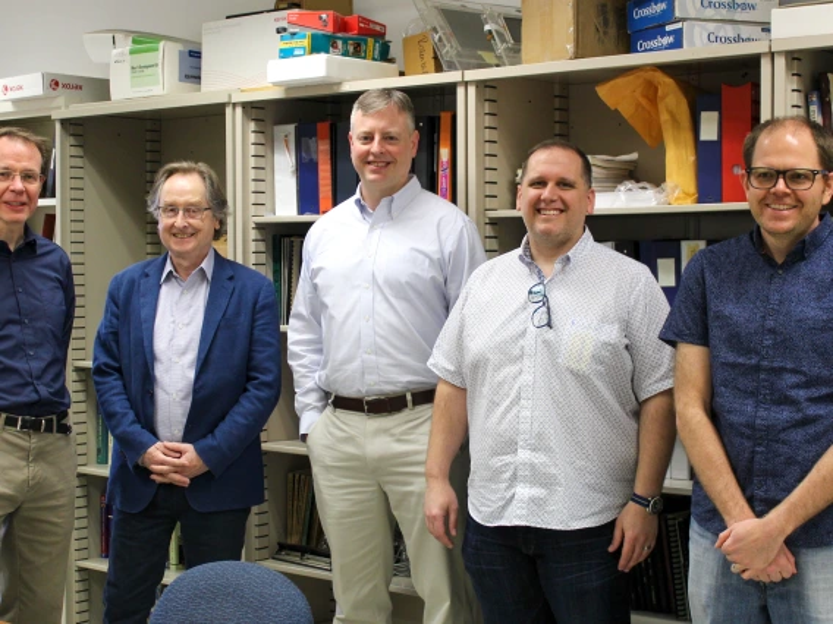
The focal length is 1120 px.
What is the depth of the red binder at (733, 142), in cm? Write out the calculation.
Opposite edges: (739, 85), (739, 201)
Real size: about 29.8 cm
Size in pixels = 201 - 85 = 116 px
Depth = focal length * real size / size in pixels = 1120 * 29.8 / 116 = 287.7 cm
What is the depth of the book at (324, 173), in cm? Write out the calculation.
Opposite edges: (324, 121), (325, 212)
Real size: about 28.8 cm
Size in pixels = sqrt((325 - 324)^2 + (212 - 121)^2) = 91 px
Depth = focal length * real size / size in pixels = 1120 * 28.8 / 91 = 354.5 cm
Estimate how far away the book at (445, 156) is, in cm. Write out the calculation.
Opposite edges: (445, 110), (444, 199)
Real size: about 25.9 cm
Size in pixels = sqrt((445 - 444)^2 + (199 - 110)^2) = 89 px
Depth = focal length * real size / size in pixels = 1120 * 25.9 / 89 = 325.9 cm
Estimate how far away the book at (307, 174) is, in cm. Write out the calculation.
Opposite edges: (305, 122), (308, 214)
Real size: about 29.3 cm
Size in pixels = sqrt((308 - 305)^2 + (214 - 122)^2) = 92 px
Depth = focal length * real size / size in pixels = 1120 * 29.3 / 92 = 356.7 cm
